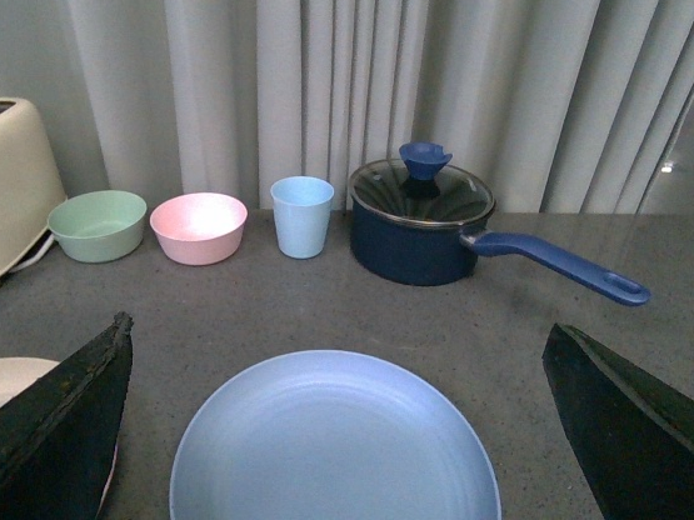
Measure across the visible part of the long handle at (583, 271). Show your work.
Real span ~ 16.8 cm
Endpoints: (472, 233), (649, 294)
Apparent span = sqrt((649 - 472)**2 + (294 - 233)**2) = 187 px
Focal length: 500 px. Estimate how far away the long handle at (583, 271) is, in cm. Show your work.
Distance = focal length * real span / apparent span = 500 * 16.8 / 187 = 44.9 cm
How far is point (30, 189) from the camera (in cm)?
59.6
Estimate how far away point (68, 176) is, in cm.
71.5
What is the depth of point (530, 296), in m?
0.55
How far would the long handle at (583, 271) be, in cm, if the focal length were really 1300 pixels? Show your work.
Distance = focal length * real span / apparent span = 1300 * 16.8 / 187 = 116.8 cm
